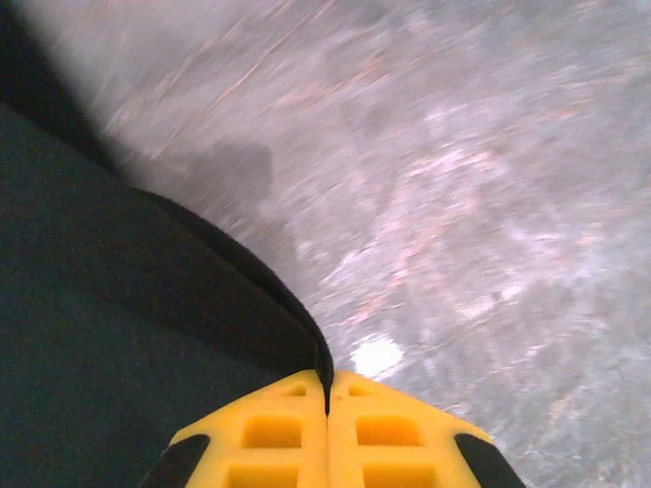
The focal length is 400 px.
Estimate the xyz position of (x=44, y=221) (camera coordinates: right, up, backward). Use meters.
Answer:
(-0.102, 0.007, -0.141)

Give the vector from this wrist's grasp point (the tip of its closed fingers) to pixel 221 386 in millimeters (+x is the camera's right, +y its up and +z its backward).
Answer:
(-43, -22, -62)

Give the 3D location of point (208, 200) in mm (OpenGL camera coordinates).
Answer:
(-48, 16, -156)

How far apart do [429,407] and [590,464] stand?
22.9 cm

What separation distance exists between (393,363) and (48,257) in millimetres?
149

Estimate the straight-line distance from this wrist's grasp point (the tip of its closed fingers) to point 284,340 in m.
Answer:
0.064

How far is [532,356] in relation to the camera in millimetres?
207

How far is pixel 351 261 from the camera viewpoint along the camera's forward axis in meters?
0.174

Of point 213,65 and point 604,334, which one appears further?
point 604,334

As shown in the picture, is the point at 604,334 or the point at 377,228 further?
the point at 604,334

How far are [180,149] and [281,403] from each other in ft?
0.365

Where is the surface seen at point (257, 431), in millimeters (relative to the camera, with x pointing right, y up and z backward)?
(-13, -34, -71)

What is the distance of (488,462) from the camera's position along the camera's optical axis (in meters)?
0.056

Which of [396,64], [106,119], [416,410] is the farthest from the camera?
[396,64]

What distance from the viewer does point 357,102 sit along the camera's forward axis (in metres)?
0.164

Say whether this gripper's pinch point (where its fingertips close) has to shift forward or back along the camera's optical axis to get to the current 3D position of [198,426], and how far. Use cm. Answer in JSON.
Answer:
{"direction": "back", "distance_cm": 2.7}

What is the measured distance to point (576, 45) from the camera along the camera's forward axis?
0.600ft

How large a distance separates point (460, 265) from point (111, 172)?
0.153 meters

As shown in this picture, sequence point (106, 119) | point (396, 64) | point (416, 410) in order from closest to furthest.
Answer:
1. point (416, 410)
2. point (106, 119)
3. point (396, 64)

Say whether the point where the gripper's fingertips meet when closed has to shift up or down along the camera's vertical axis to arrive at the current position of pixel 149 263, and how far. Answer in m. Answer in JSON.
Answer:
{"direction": "up", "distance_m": 0.027}

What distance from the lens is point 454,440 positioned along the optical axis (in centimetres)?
6.1

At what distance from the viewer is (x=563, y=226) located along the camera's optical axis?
0.648 feet

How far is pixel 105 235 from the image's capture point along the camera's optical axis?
143 millimetres

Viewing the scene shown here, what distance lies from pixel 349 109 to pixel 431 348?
117mm

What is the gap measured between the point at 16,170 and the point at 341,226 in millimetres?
120

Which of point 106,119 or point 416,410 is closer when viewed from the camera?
point 416,410

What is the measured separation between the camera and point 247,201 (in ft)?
0.524
